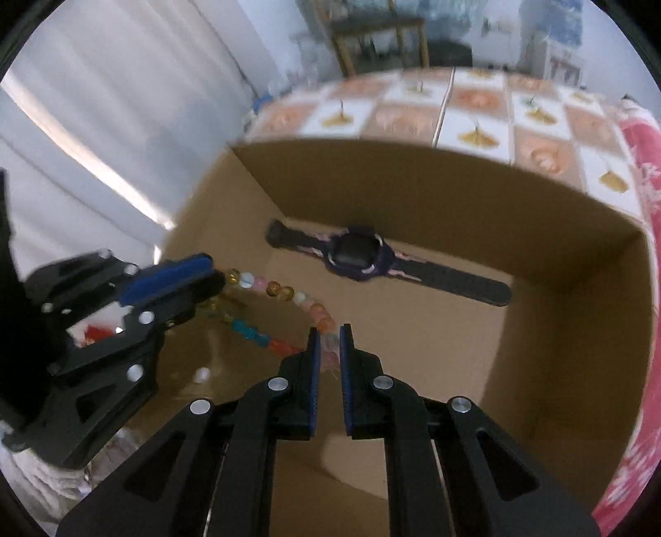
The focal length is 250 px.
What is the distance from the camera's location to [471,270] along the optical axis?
0.197 m

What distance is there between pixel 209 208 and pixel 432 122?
288 mm

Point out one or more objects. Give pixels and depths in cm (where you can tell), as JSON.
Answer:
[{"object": "bead string", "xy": [281, 291]}, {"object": "white curtain", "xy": [103, 124]}, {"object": "box", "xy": [413, 178], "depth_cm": 16.4}, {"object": "dark purple wristwatch", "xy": [358, 257], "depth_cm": 22.4}]

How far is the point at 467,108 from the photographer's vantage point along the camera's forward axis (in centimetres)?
26.5

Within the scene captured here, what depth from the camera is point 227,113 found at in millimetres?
1191

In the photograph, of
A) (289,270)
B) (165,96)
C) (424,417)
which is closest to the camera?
(424,417)

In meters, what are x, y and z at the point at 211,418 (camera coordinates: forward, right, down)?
(0.064, -0.036, 0.045)

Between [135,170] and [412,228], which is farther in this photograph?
[135,170]

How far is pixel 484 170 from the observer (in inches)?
5.02

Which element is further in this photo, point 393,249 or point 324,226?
point 324,226

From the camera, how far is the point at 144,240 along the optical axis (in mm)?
1027

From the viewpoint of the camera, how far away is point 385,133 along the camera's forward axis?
0.286 meters

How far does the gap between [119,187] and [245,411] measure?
1.269 meters

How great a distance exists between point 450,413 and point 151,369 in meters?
0.121

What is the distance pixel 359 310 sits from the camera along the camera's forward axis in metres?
0.217

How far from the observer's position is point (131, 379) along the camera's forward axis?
0.264 feet

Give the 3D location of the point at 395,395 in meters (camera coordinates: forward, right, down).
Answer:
(0.074, 0.022, 0.039)

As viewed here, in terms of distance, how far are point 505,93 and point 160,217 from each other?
1399 millimetres
